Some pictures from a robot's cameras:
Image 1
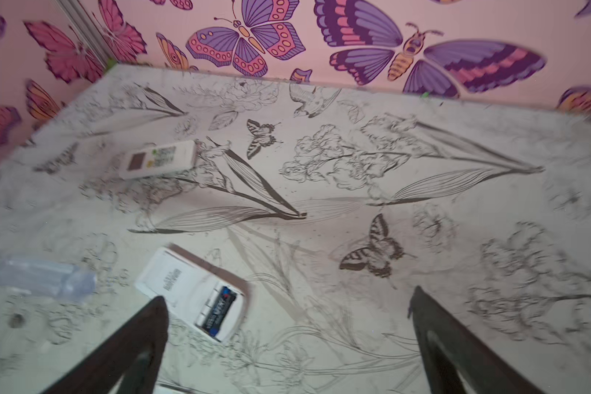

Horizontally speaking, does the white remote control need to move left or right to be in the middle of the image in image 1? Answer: right
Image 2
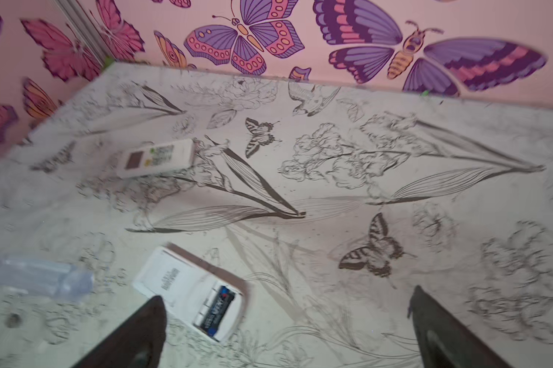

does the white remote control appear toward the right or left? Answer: left
